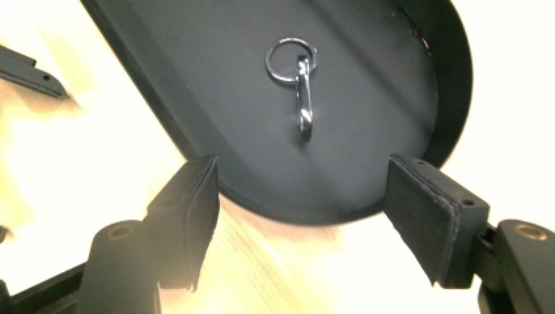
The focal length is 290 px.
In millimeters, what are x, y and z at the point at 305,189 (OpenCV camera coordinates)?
(16, 18, 158)

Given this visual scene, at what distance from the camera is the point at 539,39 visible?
175mm

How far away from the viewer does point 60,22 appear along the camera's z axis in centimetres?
17.5

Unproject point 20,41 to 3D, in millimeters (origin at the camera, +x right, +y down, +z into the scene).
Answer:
(-158, -71, 174)

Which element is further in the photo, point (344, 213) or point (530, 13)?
point (530, 13)

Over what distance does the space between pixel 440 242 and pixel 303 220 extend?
0.272ft

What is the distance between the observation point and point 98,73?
0.558ft

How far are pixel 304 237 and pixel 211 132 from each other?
7.8cm

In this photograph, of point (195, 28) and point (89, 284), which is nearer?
point (89, 284)

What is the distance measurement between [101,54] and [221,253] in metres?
0.139

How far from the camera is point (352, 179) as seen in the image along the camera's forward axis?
0.519 ft

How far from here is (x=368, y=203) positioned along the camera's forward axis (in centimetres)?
15.6

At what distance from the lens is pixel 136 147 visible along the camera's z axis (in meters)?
0.163

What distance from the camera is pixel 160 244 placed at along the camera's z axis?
0.225ft

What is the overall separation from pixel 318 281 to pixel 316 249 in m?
0.017

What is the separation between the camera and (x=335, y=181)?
0.158 metres
